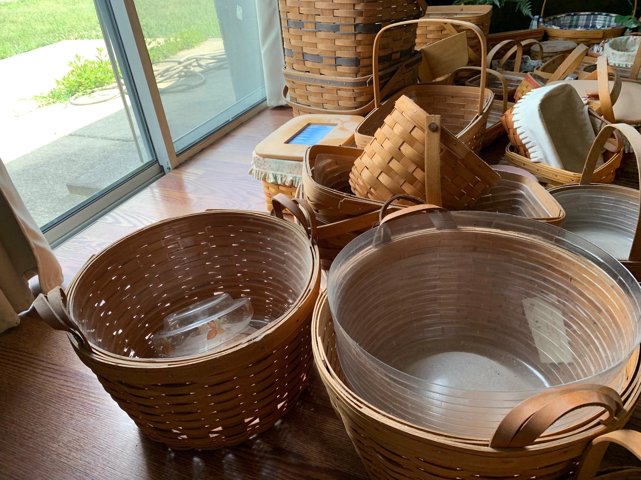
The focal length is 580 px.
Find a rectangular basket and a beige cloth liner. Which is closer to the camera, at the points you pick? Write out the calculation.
Rectangular basket: pixel (345, 89), depth ≈ 135.8 cm
Beige cloth liner: pixel (555, 127), depth ≈ 119.4 cm
Comparison: 119.4 < 135.8
Closer to the camera: beige cloth liner
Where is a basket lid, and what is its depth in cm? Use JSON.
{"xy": [308, 134], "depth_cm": 126.7}
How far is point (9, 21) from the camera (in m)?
1.222
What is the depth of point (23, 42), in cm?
126.2
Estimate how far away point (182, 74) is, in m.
1.660
